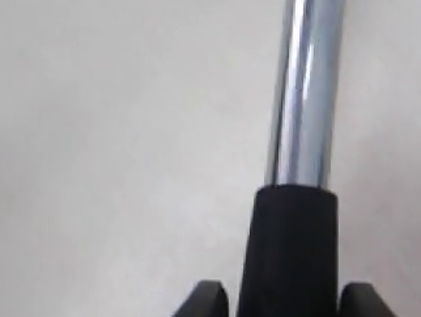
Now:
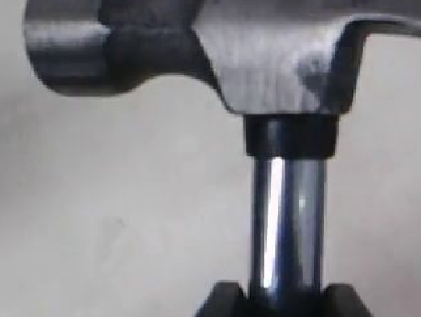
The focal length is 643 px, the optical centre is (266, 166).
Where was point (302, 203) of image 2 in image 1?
moved
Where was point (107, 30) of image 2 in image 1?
moved
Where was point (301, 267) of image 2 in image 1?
moved
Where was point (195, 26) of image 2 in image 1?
moved
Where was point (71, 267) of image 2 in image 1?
out of view
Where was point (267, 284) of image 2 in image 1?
moved
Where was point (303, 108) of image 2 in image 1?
moved
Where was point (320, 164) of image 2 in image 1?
moved
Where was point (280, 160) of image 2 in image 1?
moved
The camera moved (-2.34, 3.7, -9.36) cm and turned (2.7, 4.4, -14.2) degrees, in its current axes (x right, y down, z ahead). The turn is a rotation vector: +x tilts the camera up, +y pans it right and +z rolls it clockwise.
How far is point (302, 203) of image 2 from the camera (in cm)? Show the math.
In image 1: it moved, so can't triangulate
Depth by eye ≈ 10.9 cm
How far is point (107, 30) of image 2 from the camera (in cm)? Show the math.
In image 1: it moved, so can't triangulate
Depth by eye ≈ 10.5 cm
